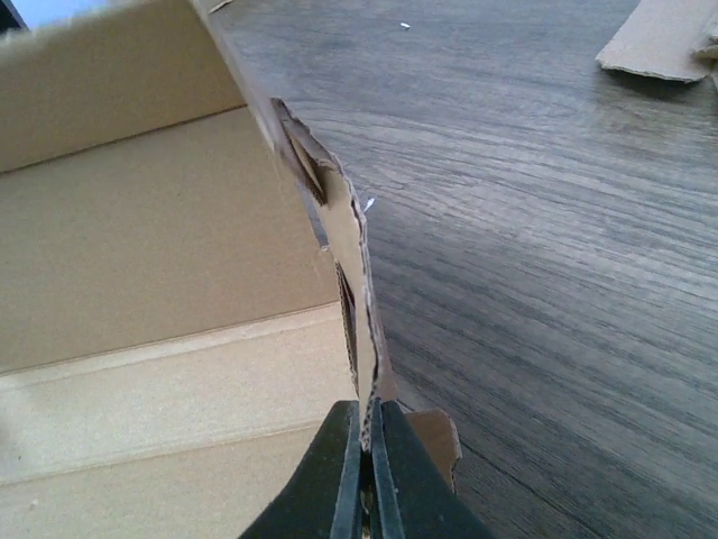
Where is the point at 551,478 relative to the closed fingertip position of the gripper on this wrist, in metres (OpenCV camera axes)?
(0.060, 0.032, 0.042)

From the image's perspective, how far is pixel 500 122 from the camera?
26.2cm

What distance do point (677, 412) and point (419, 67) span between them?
0.283 metres

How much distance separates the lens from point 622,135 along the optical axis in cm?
23.0

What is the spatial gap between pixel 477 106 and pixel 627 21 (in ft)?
0.404

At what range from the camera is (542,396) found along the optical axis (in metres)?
0.155

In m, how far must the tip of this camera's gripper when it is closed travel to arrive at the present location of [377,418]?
0.014

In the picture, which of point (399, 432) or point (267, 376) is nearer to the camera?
point (399, 432)

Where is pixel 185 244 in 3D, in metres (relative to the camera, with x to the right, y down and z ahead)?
(-0.059, -0.009, 0.151)

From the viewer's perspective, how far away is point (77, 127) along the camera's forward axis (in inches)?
4.49

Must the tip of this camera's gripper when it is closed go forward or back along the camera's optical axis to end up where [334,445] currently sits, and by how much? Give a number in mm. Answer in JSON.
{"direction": "back", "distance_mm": 23}

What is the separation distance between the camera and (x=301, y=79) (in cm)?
36.8

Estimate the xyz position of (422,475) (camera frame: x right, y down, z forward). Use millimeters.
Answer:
(9, 30, 63)

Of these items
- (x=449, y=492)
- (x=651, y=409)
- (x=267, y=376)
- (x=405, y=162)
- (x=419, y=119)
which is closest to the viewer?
(x=449, y=492)

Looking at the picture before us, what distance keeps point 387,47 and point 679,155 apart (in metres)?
0.244

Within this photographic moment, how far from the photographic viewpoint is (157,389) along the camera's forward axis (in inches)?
7.08

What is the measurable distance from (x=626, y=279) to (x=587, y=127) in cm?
10.7

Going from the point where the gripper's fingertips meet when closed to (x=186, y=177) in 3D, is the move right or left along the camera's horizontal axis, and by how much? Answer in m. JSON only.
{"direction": "left", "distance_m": 0.053}

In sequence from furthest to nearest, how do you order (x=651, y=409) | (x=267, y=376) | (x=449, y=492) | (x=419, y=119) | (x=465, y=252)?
(x=419, y=119)
(x=465, y=252)
(x=267, y=376)
(x=651, y=409)
(x=449, y=492)

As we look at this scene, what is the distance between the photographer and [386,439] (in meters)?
0.076

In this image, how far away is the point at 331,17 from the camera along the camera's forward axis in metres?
0.445

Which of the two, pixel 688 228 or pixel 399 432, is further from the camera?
pixel 688 228

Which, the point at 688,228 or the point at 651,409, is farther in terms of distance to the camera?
the point at 688,228

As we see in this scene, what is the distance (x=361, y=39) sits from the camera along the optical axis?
0.392 metres

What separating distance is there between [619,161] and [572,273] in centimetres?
7.8

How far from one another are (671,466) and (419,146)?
0.200m

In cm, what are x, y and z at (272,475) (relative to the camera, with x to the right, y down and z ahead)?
(-3.0, 7.2, 15.3)
